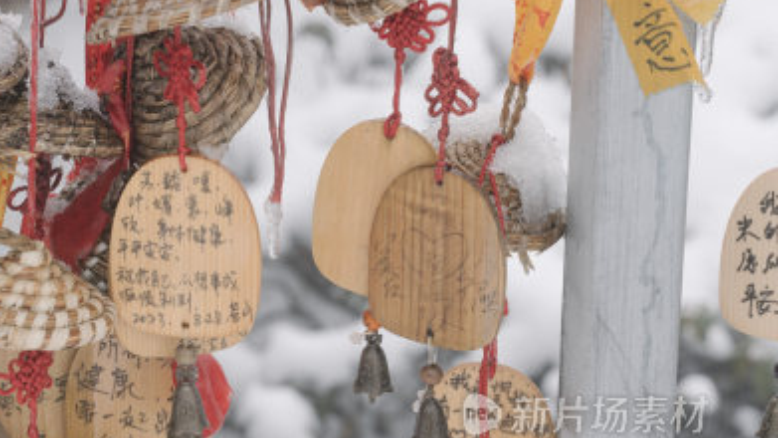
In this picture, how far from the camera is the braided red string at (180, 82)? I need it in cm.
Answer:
89.6 cm
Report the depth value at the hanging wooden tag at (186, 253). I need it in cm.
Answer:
89.0 cm
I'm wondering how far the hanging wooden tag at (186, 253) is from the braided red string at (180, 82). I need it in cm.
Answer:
7.3 cm
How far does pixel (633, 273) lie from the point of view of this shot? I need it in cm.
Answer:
89.4 cm
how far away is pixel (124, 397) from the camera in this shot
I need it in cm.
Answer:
97.1 cm
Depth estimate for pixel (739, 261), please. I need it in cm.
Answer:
91.8 cm
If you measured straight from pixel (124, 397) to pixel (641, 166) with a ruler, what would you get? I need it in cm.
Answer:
25.5 cm
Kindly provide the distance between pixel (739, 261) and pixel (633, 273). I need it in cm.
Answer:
5.5 cm
